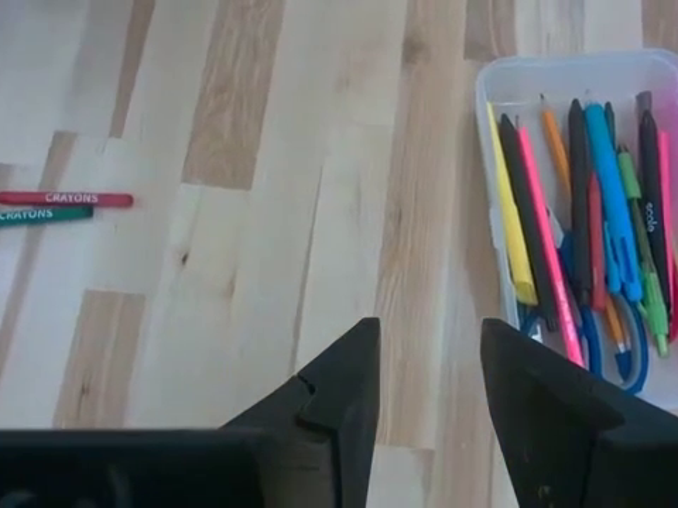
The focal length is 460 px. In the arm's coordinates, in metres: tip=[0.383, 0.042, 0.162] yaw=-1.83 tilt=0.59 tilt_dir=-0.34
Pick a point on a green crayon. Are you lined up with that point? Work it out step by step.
Green crayon: pixel (37, 216)
Where the gripper would land: (389, 353)
Offset right in the picture ≈ -0.220 m
Offset up in the picture ≈ 0.081 m
Picture right, in the arm's axes = (cos(yaw), sin(yaw)) = (cos(-1.83), sin(-1.83)) = (-0.256, -0.967)
Picture up, in the arm's axes = (-sin(yaw), cos(yaw)) = (0.967, -0.256)
Move = offset right × picture right + offset up × picture up = -0.220 × (-0.256, -0.967) + 0.081 × (0.967, -0.256) = (0.135, 0.192) m
New position = tip + move = (0.383, 0.042) + (0.135, 0.192) = (0.518, 0.234) m
Distance to move = √(0.135² + 0.192²) = 0.235 m
Lined up (within 0.02 m)? 0.235 ≥ 0.02, so no
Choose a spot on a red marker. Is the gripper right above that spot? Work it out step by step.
Red marker: pixel (109, 199)
Where the gripper would land: (389, 353)
Offset right in the picture ≈ -0.178 m
Offset up in the picture ≈ 0.094 m
Picture right, in the arm's axes = (cos(yaw), sin(yaw)) = (cos(-1.83), sin(-1.83)) = (-0.256, -0.967)
Picture up, in the arm's axes = (-sin(yaw), cos(yaw)) = (0.967, -0.256)
Move = offset right × picture right + offset up × picture up = -0.178 × (-0.256, -0.967) + 0.094 × (0.967, -0.256) = (0.136, 0.148) m
New position = tip + move = (0.383, 0.042) + (0.136, 0.148) = (0.519, 0.190) m
Distance to move = √(0.136² + 0.148²) = 0.201 m
Lined up (within 0.02 m)? 0.201 ≥ 0.02, so no
